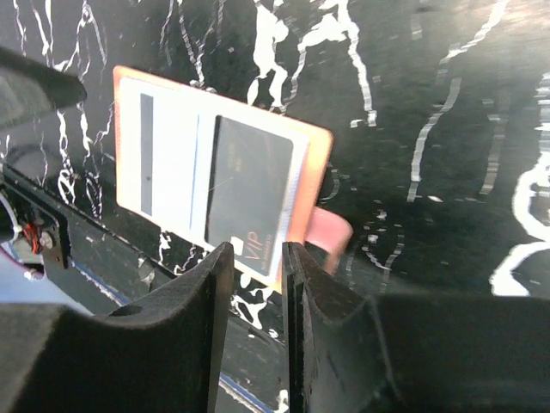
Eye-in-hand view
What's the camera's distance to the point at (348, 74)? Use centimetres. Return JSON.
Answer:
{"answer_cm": 15.3}
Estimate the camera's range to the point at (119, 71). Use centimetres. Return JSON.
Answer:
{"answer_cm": 22.8}
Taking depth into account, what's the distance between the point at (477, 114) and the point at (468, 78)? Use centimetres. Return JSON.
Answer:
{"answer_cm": 1.4}
